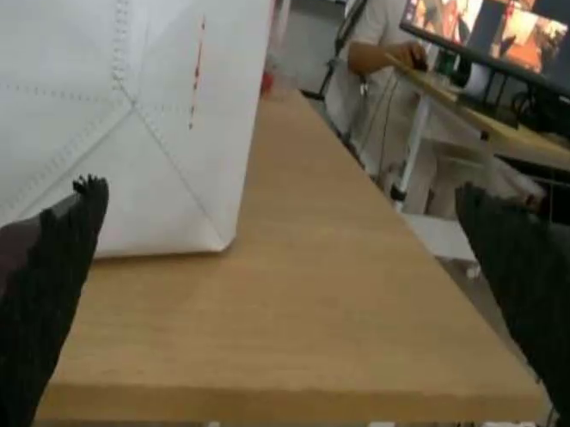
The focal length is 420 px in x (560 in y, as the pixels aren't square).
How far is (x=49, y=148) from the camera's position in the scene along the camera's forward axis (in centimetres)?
25.4

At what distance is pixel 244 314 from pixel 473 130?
103.6 centimetres

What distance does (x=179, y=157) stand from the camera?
0.304 m

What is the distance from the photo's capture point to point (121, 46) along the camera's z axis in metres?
0.257

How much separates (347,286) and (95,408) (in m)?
0.233

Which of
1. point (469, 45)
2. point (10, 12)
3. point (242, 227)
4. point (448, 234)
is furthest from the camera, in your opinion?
point (448, 234)

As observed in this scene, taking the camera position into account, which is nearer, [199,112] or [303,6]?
[199,112]

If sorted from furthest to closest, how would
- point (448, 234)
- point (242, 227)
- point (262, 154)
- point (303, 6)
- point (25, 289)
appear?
point (303, 6), point (448, 234), point (262, 154), point (242, 227), point (25, 289)

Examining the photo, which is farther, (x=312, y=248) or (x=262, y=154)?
(x=262, y=154)

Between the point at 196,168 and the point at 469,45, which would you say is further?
the point at 469,45

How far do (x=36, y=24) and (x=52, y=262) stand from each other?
0.194m

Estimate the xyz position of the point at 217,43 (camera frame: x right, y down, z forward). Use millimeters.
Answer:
(-48, -90, 290)

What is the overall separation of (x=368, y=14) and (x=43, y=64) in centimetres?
195.9

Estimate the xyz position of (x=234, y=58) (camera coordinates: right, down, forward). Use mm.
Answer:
(-38, -85, 302)

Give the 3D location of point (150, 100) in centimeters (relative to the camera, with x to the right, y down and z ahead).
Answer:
(-9.2, -5.8, 27.6)

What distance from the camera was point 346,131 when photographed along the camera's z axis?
2.208 m

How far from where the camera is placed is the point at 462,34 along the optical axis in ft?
4.162

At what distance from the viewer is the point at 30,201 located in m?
0.259

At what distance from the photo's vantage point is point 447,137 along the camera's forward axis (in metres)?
1.475

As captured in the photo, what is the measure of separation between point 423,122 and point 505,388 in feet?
3.899

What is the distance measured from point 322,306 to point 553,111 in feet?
4.039

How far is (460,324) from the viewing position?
16.13 inches

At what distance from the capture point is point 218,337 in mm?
305
